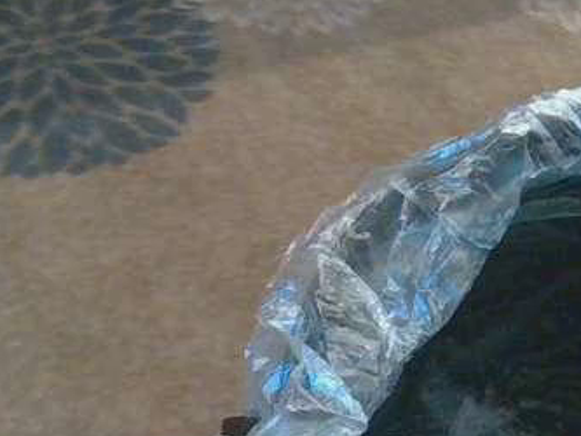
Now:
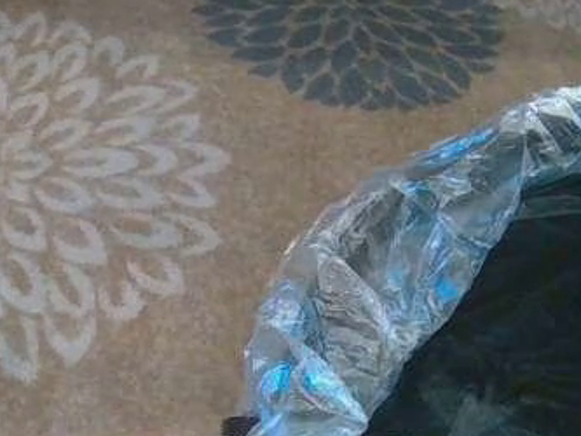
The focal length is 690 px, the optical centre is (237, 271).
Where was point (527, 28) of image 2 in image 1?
[243, 39]
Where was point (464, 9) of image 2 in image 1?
[173, 30]
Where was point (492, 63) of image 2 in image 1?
[210, 88]
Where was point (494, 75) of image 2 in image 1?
[214, 102]
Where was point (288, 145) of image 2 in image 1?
out of view
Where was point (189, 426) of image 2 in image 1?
out of view
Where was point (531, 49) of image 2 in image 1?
[249, 63]
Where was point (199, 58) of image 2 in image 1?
out of view
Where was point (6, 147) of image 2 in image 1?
out of view
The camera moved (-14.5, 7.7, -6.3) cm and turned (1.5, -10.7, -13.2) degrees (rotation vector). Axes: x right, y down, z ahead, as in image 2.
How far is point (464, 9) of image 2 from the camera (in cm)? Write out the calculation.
Match in image 1: (173, 30)
Lens distortion: small
Corrected for the turn = (173, 30) rotated by (-1.5, 10.7, 13.2) degrees = (356, 55)
Parallax in x = 356 - 464 = -108 px
Pixels from centre = 356 - 237 = 119 px
Depth = (focal length × move right - pixels from centre × move ahead) / parallax = (690 × (-14.5) - 119 × (-6.3)) / (-108) = (-10005 - (-749.7)) / (-108) = -9255.3 / (-108) = 85.7 cm
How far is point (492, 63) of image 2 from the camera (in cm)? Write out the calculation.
Match in image 1: (210, 88)
Lens distortion: small
Corrected for the turn = (210, 88) rotated by (-1.5, 10.7, 13.2) degrees = (379, 118)
Parallax in x = 379 - 492 = -113 px
Pixels from centre = 379 - 237 = 142 px
Depth = (focal length × move right - pixels from centre × move ahead) / parallax = (690 × (-14.5) - 142 × (-6.3)) / (-113) = (-10005 - (-894.6)) / (-113) = -9110.4 / (-113) = 80.6 cm
